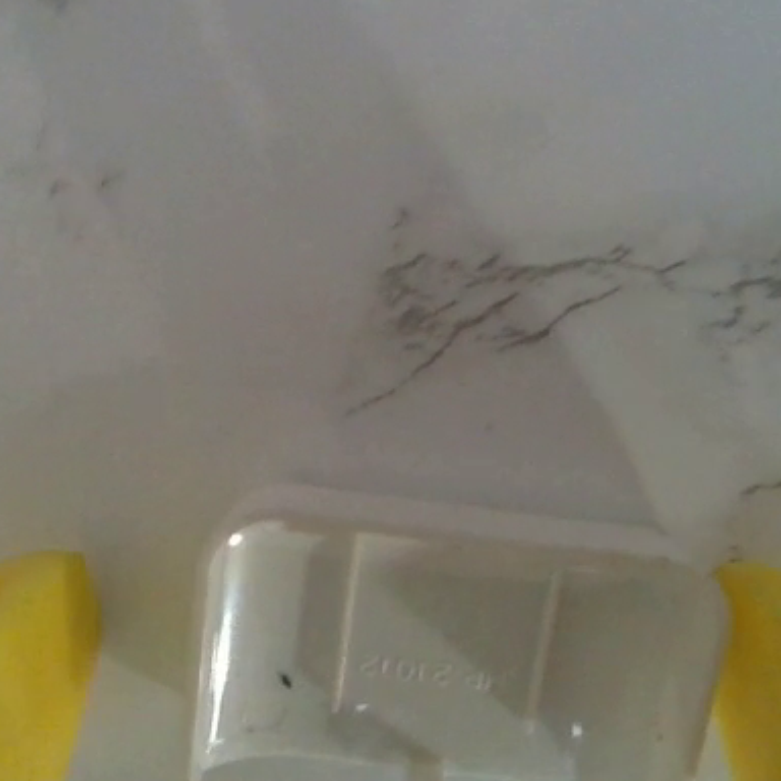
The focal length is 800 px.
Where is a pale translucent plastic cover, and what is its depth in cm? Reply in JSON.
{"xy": [450, 645], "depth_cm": 9.5}
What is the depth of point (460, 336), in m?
0.088
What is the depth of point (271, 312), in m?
0.087
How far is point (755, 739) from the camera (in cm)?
8.2
